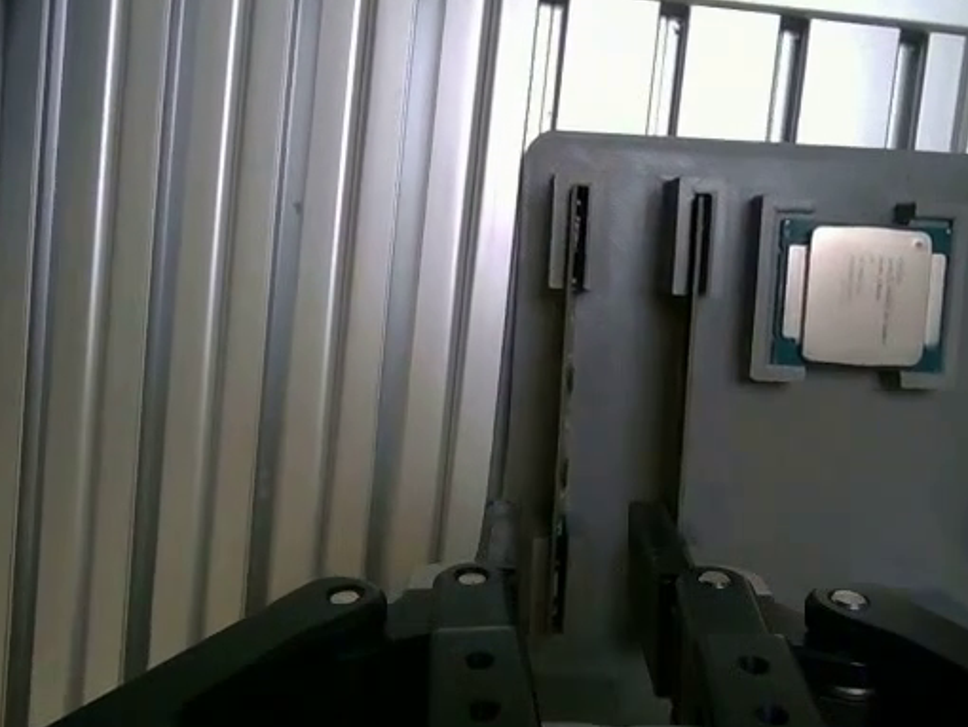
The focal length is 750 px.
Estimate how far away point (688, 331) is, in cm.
23.6
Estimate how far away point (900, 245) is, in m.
0.227
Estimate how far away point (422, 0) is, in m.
0.250
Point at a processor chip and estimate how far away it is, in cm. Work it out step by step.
Location: (868, 304)
Edges: (865, 366), (872, 229)
Size in the image = √((872 - 865)² + (366 - 229)²) = 137 px
True size ≈ 4.2 cm
Depth = focal length · true size / size in the image = 750 · 4.2 / 137 = 23.0 cm
